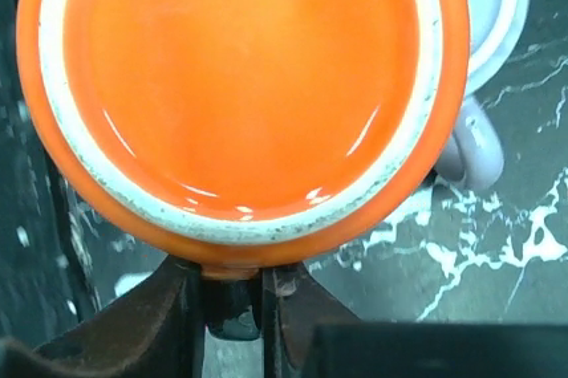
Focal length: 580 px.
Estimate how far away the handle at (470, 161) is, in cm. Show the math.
Real span ≈ 3.0 cm
Opposite edges: (460, 185), (489, 121)
Span in the image = √((489 − 460)² + (185 − 121)²) = 70 px
Distance from the camera = focal length × real span / span in the image = 580 × 3.0 / 70 = 24.9 cm
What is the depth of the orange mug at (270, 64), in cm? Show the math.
Real span ≈ 7.9 cm
Opposite edges: (19, 64), (466, 64)
Span in the image = 466 − 19 = 447 px
Distance from the camera = focal length × real span / span in the image = 580 × 7.9 / 447 = 10.3 cm
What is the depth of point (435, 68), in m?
0.100
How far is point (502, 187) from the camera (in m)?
0.302
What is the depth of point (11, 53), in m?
0.349
